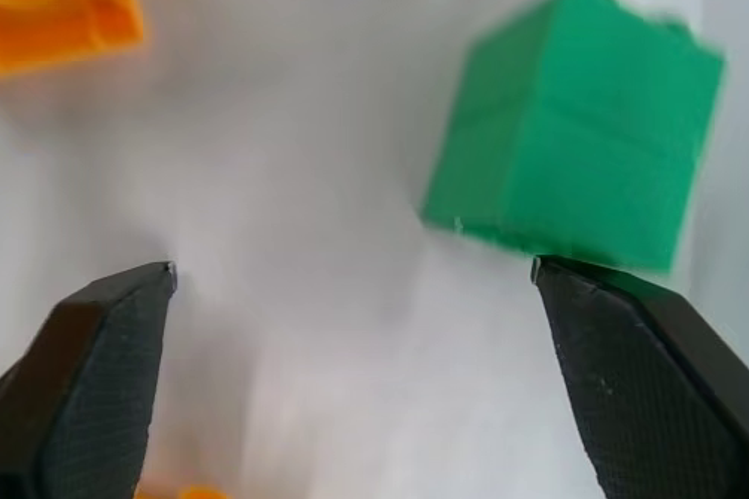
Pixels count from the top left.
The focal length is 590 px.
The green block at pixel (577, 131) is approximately 44 mm in width.
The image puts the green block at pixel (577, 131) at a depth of 90 mm.
